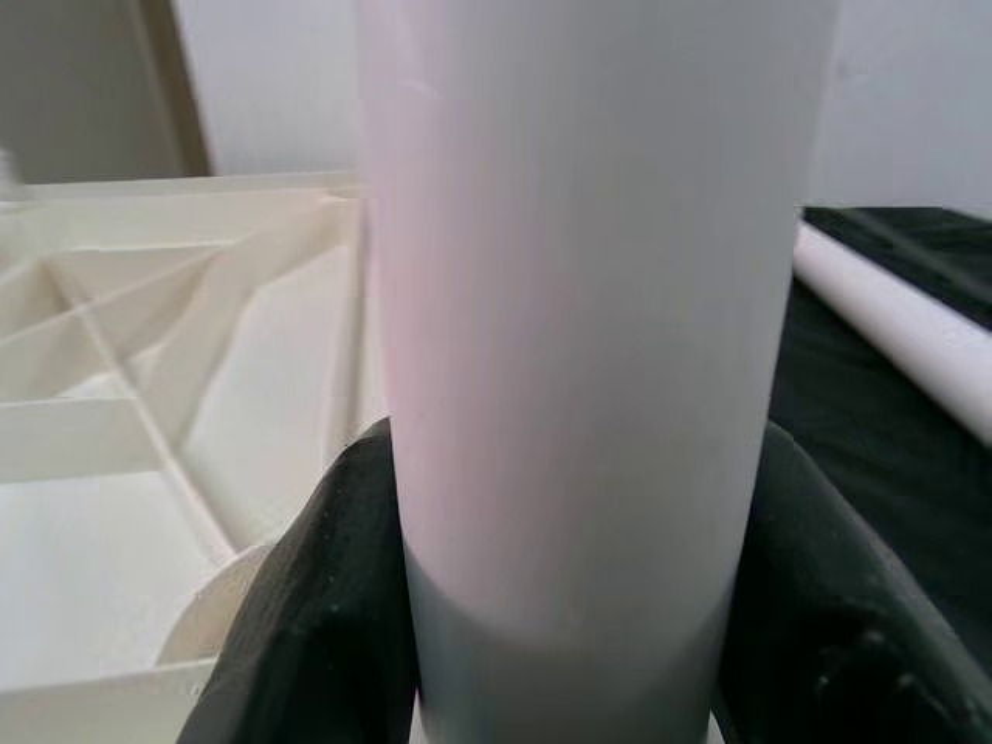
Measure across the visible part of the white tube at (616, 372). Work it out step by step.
Real size ~ 3.5 cm
Edge pixels: (386, 372), (771, 372)
Apparent size = 771 - 386 = 385 px
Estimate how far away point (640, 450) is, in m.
0.053
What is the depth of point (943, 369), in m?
0.273
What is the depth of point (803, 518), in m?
0.060
